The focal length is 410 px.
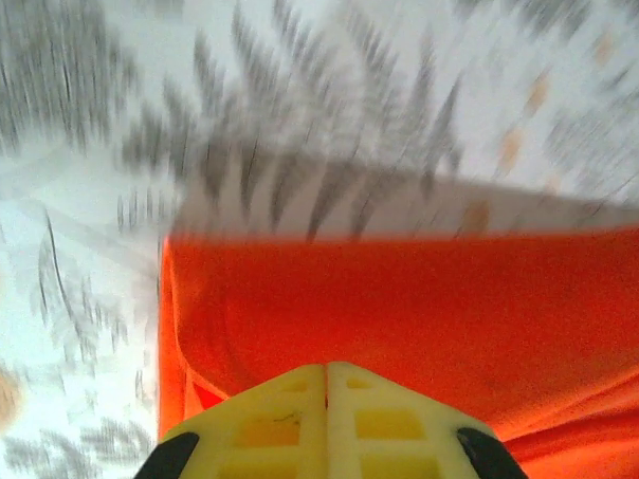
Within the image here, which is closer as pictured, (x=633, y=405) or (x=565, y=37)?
(x=565, y=37)

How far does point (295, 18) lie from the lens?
163 mm

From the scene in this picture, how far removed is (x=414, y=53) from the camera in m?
0.188

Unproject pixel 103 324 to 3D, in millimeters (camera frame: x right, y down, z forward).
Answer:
(-79, 31, 149)

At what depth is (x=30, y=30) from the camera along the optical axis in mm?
128

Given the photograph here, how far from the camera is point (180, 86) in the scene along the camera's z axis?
0.489 feet

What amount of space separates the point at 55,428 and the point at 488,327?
0.642ft

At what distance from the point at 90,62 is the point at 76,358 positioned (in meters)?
0.103

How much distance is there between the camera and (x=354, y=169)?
184 millimetres

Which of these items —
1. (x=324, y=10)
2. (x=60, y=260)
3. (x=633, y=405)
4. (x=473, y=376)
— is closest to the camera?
(x=60, y=260)

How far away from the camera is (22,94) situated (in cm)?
13.0

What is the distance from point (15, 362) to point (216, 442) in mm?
118

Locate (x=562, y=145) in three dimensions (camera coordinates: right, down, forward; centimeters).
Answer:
(14.3, -5.5, 23.9)

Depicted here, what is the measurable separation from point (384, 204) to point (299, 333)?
0.071m

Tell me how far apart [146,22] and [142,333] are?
112 mm

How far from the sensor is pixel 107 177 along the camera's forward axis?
0.470 ft

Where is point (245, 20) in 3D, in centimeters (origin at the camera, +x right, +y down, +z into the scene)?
(-2.8, -8.4, 15.5)

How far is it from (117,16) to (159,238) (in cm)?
7.7

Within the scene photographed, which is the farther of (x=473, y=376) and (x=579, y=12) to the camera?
(x=579, y=12)

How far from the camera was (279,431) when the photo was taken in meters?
0.073

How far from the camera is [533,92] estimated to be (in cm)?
22.3

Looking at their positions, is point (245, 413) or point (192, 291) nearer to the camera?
point (245, 413)

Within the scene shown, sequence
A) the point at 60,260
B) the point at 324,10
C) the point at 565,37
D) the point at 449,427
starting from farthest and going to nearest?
the point at 565,37 → the point at 324,10 → the point at 60,260 → the point at 449,427
